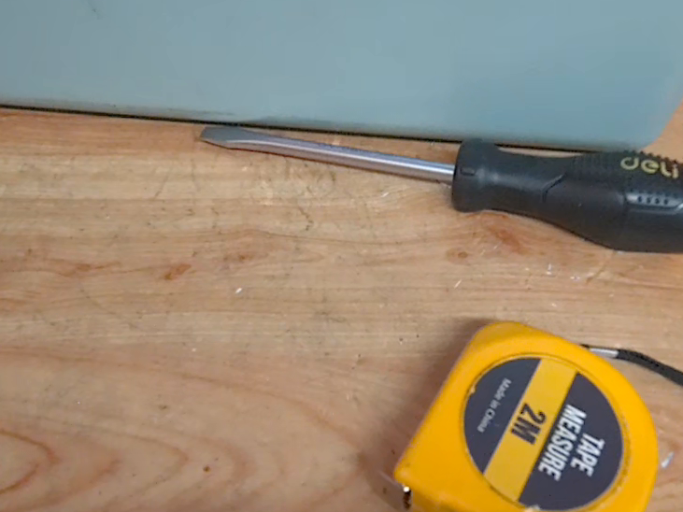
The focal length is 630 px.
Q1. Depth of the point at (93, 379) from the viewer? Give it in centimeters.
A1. 19.0 cm

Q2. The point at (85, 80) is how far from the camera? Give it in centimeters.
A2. 24.6 cm

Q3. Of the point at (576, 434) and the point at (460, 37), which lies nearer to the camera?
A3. the point at (576, 434)

